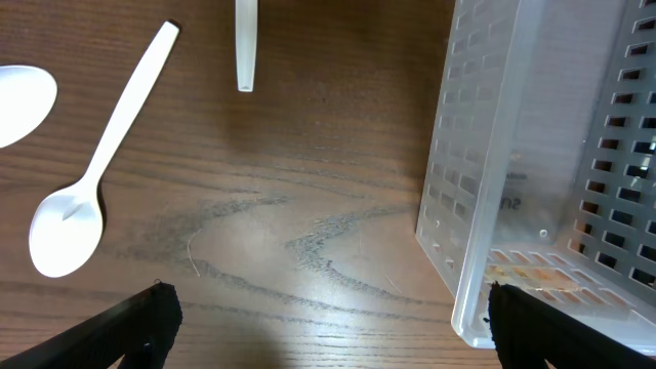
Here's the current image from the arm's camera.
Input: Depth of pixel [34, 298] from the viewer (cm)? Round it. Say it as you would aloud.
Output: Twenty centimetres
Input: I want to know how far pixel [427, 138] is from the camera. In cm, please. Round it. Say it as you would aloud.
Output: Twenty-one centimetres
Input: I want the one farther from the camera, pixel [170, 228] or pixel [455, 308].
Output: Pixel [170, 228]
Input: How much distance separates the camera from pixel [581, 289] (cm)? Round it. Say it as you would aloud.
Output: Eighteen centimetres
